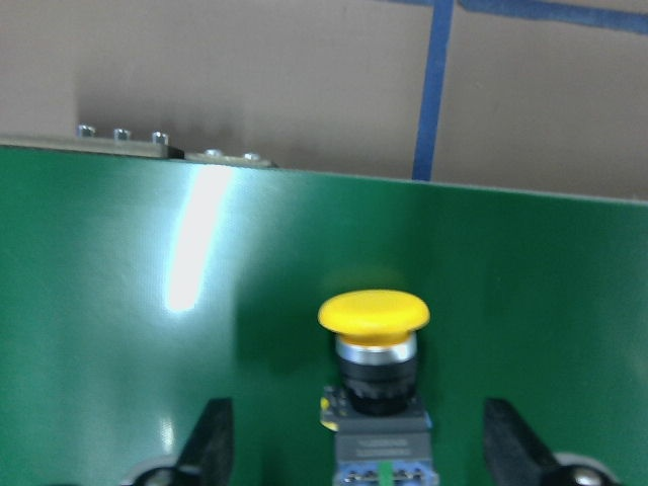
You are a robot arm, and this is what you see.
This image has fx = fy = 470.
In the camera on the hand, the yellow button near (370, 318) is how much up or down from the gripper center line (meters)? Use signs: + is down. -0.029
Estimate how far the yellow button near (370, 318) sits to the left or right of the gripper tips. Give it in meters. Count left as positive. -0.003
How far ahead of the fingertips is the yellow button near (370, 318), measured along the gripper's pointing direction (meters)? 0.017
